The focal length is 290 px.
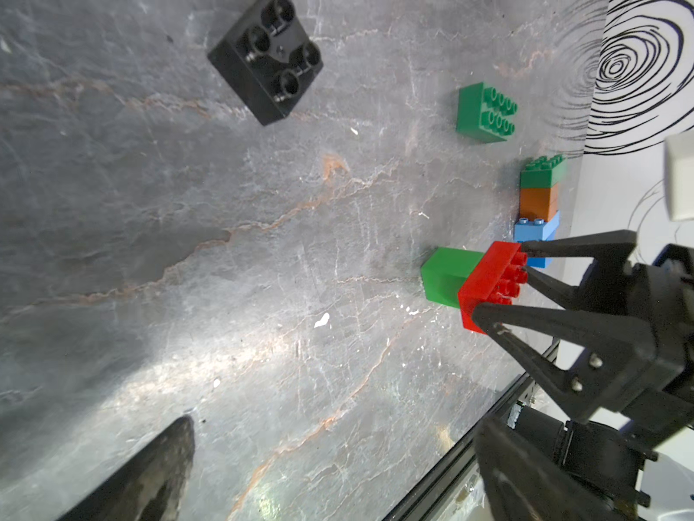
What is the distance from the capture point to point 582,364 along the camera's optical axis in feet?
0.539

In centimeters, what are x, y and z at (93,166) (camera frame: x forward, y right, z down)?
(9.2, -8.3, -2.9)

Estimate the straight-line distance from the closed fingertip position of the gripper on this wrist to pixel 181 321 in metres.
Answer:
0.073

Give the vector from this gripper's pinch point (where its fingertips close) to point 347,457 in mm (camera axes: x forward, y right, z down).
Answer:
(112, 5, 80)

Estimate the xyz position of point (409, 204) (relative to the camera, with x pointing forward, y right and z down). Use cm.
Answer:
(21.6, 4.4, -3.8)

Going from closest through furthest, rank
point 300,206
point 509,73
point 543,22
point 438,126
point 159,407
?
point 159,407 < point 300,206 < point 438,126 < point 509,73 < point 543,22

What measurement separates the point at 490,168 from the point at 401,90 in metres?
0.157

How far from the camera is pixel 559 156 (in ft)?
1.229

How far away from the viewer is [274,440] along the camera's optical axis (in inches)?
6.26

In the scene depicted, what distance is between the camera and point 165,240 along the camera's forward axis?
0.357 ft

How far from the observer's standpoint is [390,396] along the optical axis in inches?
9.21

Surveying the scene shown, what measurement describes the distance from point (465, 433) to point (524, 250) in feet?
0.805

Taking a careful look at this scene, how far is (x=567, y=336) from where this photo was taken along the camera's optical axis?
0.159m

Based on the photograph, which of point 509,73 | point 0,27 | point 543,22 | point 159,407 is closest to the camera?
point 0,27

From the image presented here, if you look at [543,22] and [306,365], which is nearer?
[306,365]

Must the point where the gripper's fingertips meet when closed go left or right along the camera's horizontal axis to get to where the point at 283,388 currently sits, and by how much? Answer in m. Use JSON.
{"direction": "left", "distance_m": 0.031}

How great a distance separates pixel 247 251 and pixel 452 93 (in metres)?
0.202

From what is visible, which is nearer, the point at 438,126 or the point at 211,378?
the point at 211,378

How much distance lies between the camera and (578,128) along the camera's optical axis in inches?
20.70

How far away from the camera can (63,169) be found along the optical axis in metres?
0.086

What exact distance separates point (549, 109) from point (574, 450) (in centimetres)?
41.5

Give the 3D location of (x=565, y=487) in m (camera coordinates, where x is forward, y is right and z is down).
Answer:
(0.066, 0.048, 0.047)

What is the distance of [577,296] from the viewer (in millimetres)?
225

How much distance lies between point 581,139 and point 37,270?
0.732m

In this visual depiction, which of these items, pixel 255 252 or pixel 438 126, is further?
pixel 438 126

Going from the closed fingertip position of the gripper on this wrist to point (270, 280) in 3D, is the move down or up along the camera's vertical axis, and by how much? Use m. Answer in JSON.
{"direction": "up", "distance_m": 0.042}

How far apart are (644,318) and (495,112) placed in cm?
17.4
